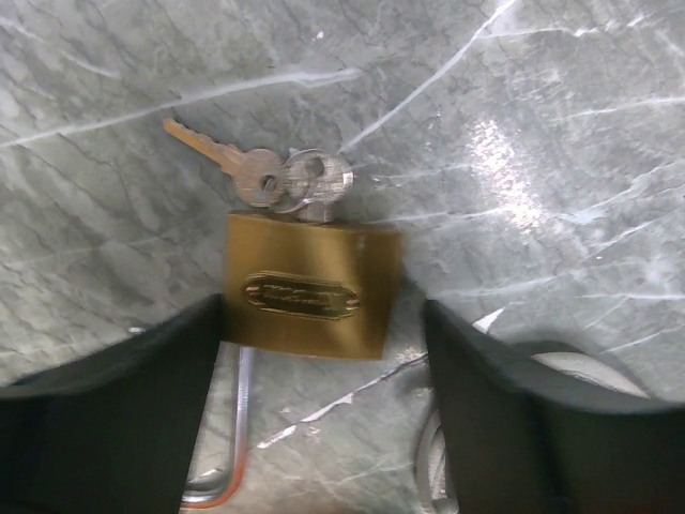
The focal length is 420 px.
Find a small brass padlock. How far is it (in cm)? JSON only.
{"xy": [310, 296], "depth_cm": 13.6}
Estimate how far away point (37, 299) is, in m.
0.154
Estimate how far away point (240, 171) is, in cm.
14.1
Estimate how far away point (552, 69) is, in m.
0.131
